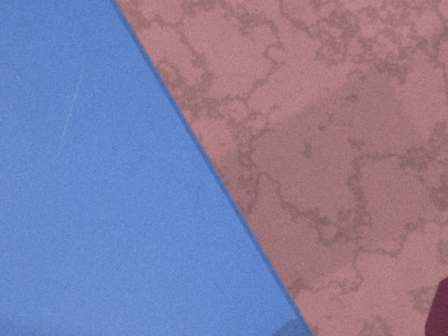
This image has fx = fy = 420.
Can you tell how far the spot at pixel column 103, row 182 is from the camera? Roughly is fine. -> 0.21 m
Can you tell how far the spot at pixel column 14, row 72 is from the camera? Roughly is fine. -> 0.21 m
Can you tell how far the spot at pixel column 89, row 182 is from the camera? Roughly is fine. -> 0.21 m
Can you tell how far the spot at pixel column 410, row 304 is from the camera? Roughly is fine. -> 0.81 m
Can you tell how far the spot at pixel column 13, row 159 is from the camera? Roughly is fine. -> 0.21 m
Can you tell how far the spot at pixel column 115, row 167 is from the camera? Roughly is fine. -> 0.21 m
